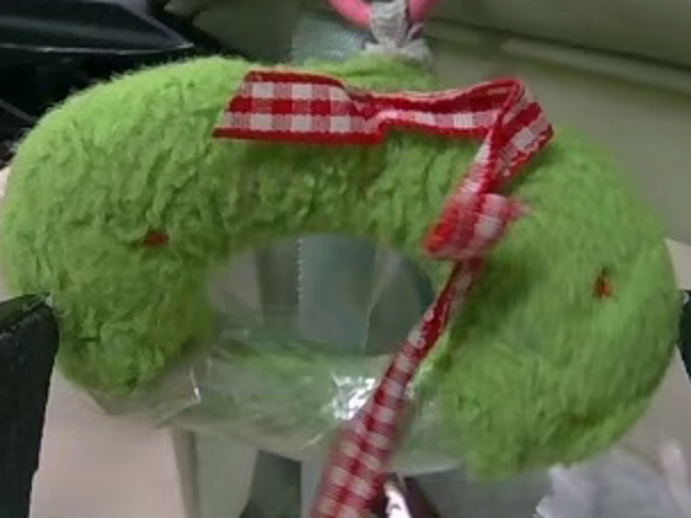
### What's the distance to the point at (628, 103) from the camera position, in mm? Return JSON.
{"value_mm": 109}

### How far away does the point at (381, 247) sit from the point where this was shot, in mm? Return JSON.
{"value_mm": 99}

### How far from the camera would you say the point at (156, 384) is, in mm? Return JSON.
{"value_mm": 104}

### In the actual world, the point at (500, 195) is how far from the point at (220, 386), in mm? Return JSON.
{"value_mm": 39}

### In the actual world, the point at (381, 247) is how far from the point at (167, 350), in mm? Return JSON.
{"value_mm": 27}

